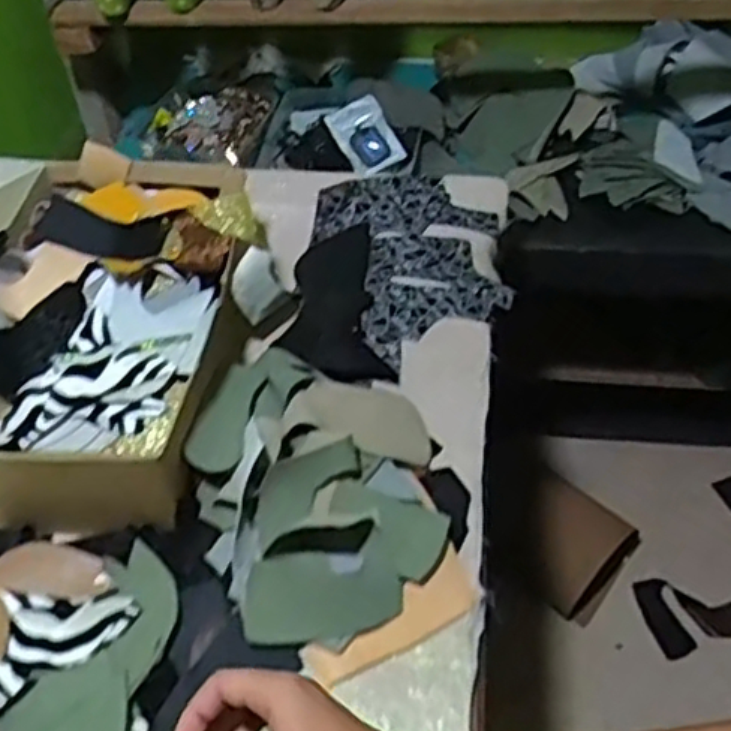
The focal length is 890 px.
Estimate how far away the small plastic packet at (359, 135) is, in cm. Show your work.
Opposite edges: (346, 104), (383, 170)
Real size: about 9.6 cm
Size in the image = sqrt((383 - 346)^2 + (170 - 104)^2) = 76 px
Depth = focal length * real size / size in the image = 890 * 9.6 / 76 = 112.4 cm
